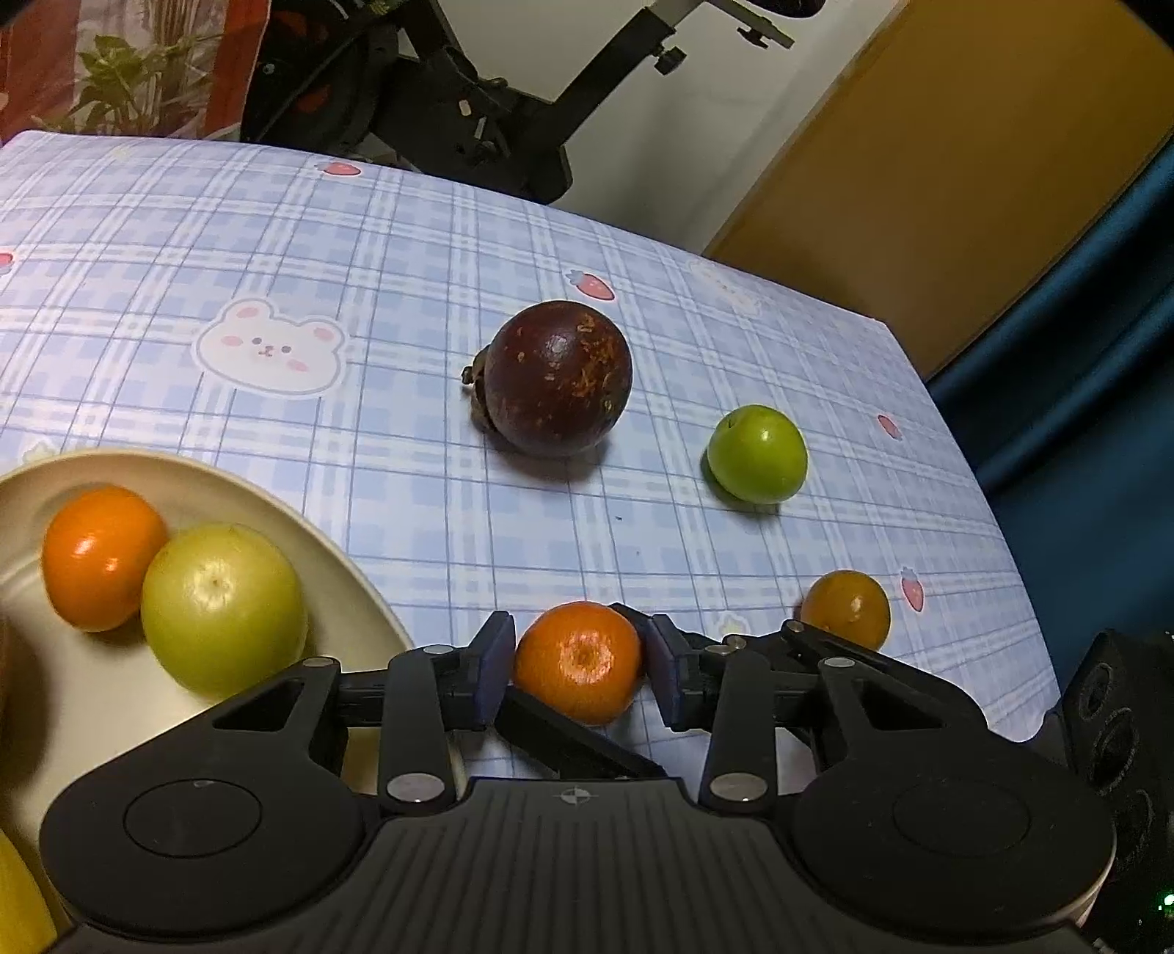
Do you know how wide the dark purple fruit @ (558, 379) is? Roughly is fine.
5 cm

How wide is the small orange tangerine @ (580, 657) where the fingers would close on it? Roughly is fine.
3 cm

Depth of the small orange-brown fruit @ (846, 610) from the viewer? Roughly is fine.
21 cm

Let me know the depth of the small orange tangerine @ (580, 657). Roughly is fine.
14 cm

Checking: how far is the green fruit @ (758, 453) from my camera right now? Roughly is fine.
23 cm

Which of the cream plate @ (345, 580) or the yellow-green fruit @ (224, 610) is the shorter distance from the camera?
the yellow-green fruit

